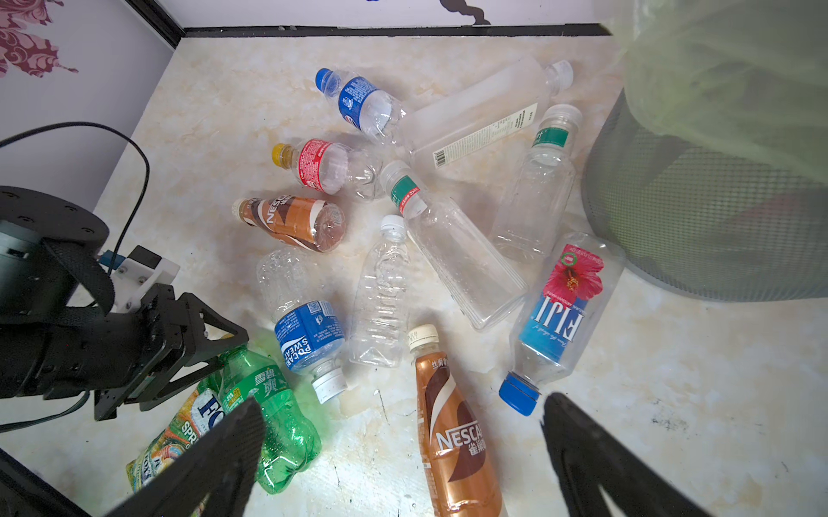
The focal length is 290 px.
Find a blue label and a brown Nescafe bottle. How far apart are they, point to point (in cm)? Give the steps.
Blue label: pixel (308, 327), depth ~ 29.3 cm
Brown Nescafe bottle: pixel (461, 478), depth ~ 22.9 cm
Gap across the image ~ 17.0 cm
Depth gap = 29.3 - 22.9 = 6.4 cm
Distance = sqrt(gap across the image**2 + depth gap**2) = sqrt(17.0**2 + 6.4**2) = 18.2 cm
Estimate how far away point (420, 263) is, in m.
0.349
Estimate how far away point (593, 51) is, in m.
0.371
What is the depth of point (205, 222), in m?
0.441
